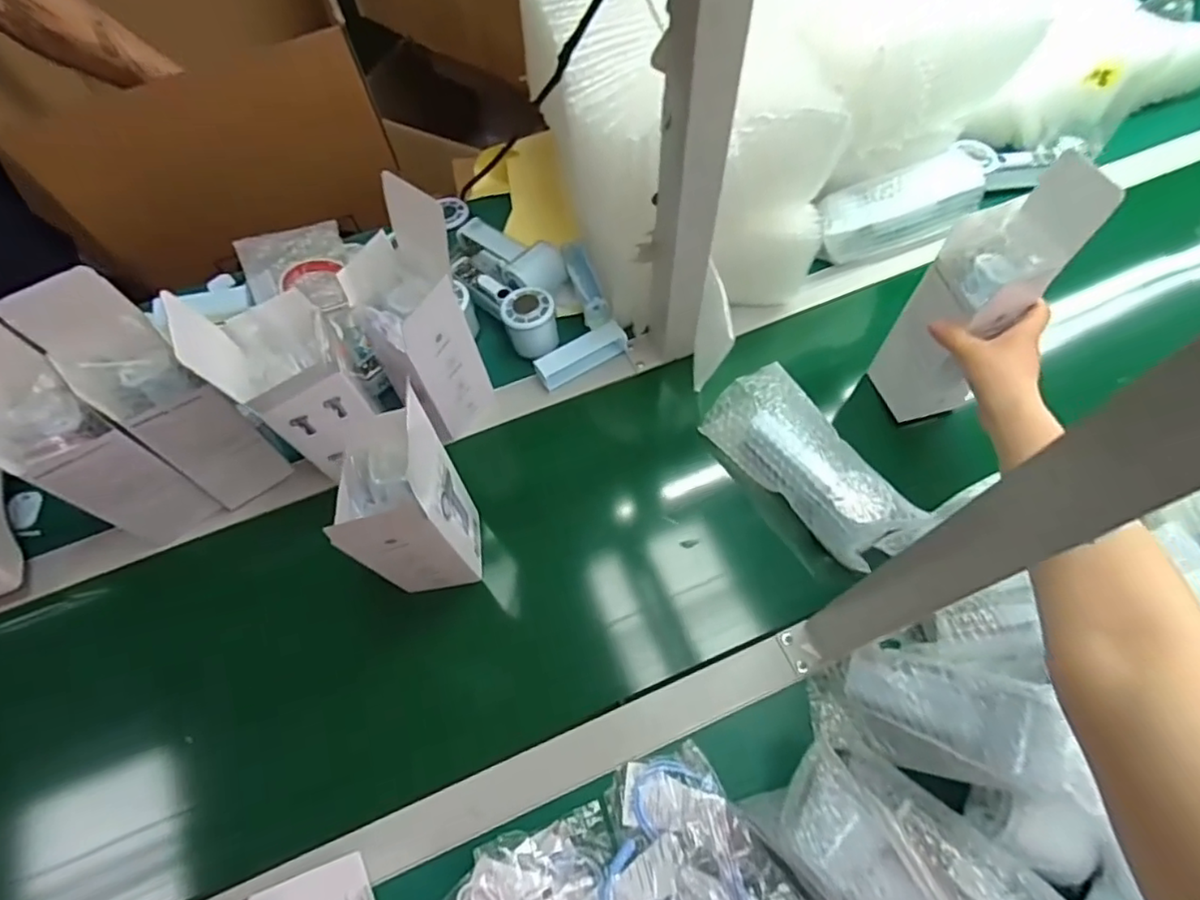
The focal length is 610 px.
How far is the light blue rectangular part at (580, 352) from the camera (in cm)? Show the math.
Edge pixels: (539, 378), (625, 332)
Physical span ≈ 10.6 cm
Span in the image = √((625 − 539)² + (378 − 332)²) = 98 px
Distance = focal length × physical span ÷ span in the image = 610 × 10.6 ÷ 98 = 66.0 cm
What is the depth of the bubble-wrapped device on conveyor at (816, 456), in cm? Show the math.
Edge pixels: (729, 384), (895, 554)
Physical span ≈ 22.7 cm
Span in the image = √((895 − 729)² + (554 − 384)²) = 238 px
Distance = focal length × physical span ÷ span in the image = 610 × 22.7 ÷ 238 = 58.2 cm
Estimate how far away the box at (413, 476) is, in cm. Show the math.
Edge pixels: (410, 384), (410, 593)
Physical span ≈ 17.5 cm
Span in the image = 593 − 384 = 209 px
Distance = focal length × physical span ÷ span in the image = 610 × 17.5 ÷ 209 = 51.1 cm
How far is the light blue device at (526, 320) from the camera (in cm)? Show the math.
Edge pixels: (531, 287), (531, 361)
Physical span ≈ 8.1 cm
Span in the image = 361 − 287 = 74 px
Distance = focal length × physical span ÷ span in the image = 610 × 8.1 ÷ 74 = 66.8 cm
